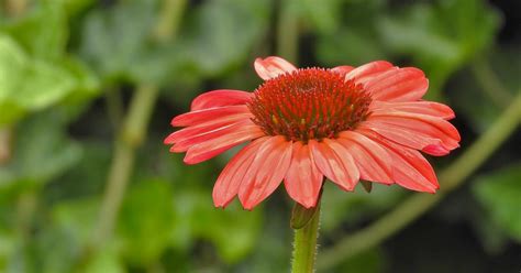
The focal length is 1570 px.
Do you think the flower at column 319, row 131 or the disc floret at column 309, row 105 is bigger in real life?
In actual size, the bigger of the disc floret at column 309, row 105 and the flower at column 319, row 131 is the flower.

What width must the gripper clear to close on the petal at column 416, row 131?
The physical width of the petal at column 416, row 131 comes out to 0.9 cm.

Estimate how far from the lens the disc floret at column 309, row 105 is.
The camera sees the disc floret at column 309, row 105 at a depth of 47.6 cm.

